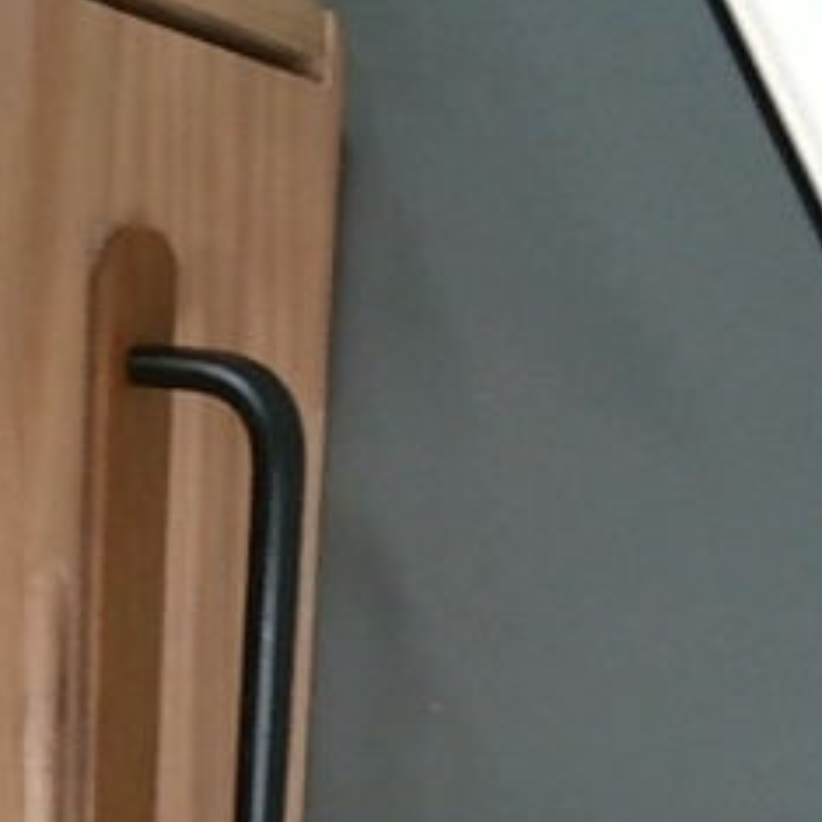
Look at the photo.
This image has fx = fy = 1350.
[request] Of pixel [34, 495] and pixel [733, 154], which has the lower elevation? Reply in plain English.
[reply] It's pixel [733, 154].
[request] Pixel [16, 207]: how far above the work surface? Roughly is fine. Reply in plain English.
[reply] Its height is 7 in.
